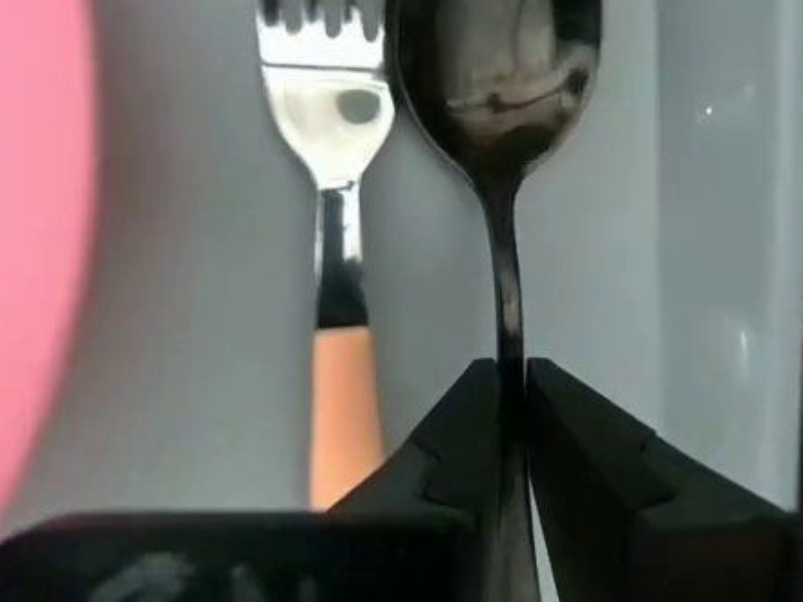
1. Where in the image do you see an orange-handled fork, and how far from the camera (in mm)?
329,115, 95 mm
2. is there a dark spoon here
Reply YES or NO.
YES
